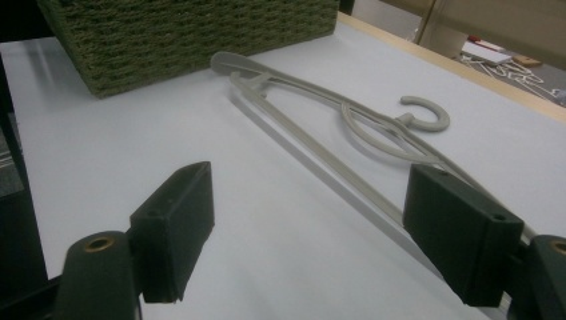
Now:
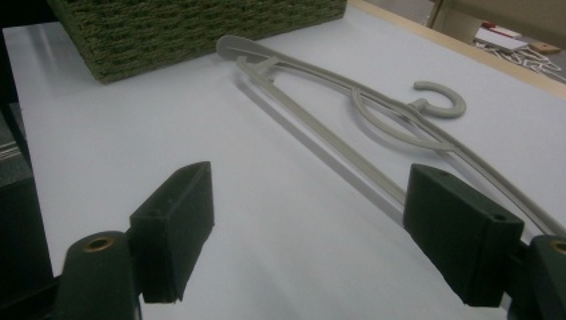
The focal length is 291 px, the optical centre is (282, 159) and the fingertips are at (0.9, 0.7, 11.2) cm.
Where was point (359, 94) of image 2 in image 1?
[348, 108]
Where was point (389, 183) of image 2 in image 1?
[377, 195]
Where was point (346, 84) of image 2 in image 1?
[335, 99]
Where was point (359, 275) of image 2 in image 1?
[350, 283]
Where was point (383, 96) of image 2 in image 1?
[371, 111]
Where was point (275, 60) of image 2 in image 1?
[268, 76]
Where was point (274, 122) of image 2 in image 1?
[266, 135]
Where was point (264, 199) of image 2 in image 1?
[258, 209]
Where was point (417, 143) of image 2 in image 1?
[403, 156]
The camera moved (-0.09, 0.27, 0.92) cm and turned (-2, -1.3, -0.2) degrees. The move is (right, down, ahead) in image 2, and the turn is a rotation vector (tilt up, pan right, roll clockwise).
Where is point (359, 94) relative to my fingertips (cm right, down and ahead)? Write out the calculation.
In image 1: (348, 108)
Lens distortion: small
With the camera's turn undone = (348, 108) rotated by (2, 1.3, 0.2) degrees = (356, 97)
Parallax in x = 356 − 359 = -3 px, too small to triangulate
Estimated depth ≈ 30.3 cm
Right of the camera ≈ 8.1 cm
Down from the camera ≈ -6.9 cm
Offset = (right, down, depth) − fingertips = (8.1, -6.9, 30.3) − (0.9, 0.7, 11.2) = (7.2, -7.6, 19.1) cm
Between the fingers? no
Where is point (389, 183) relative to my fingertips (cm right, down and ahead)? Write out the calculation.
In image 1: (377, 195)
Lens distortion: small
With the camera's turn undone = (377, 195) rotated by (2, 1.3, 0.2) degrees = (384, 185)
Parallax in x = 384 − 389 = -5 px, too small to triangulate
Estimated depth ≈ 23.4 cm
Right of the camera = (x − centre x) × depth / focal length = (389 − 282) × 23.4 / 291 = 8.6 cm
Down from the camera = (y − centre y) × depth / focal length = (183 − 159) × 23.4 / 291 = 1.9 cm
Offset = (right, down, depth) − fingertips = (8.6, 1.9, 23.4) − (0.9, 0.7, 11.2) = (7.7, 1.2, 12.2) cm
Between the fingers? no
